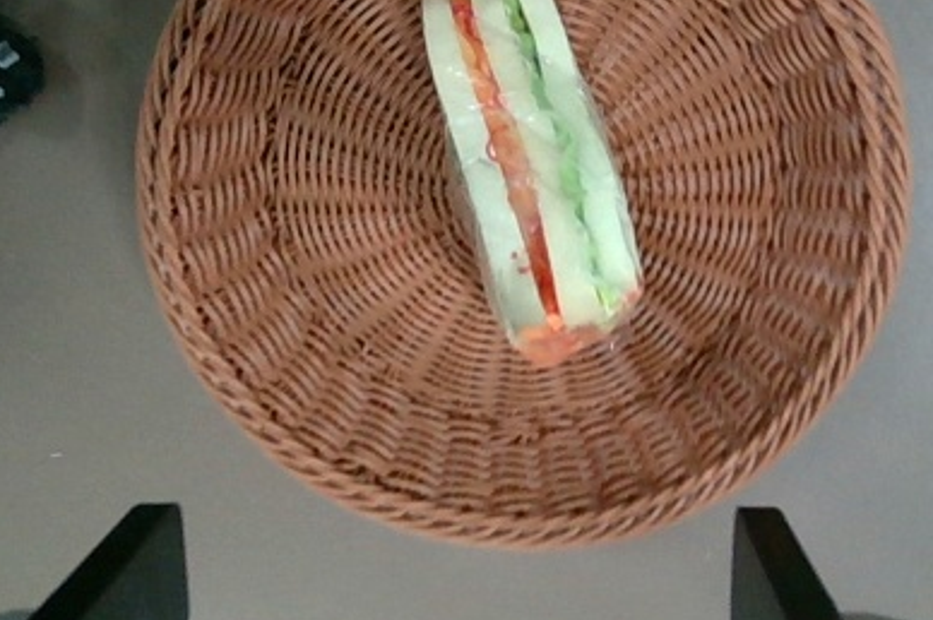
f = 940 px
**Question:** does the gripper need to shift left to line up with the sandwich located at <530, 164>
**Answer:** no

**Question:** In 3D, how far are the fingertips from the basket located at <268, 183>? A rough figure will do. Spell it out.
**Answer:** two hundred sixty-four millimetres

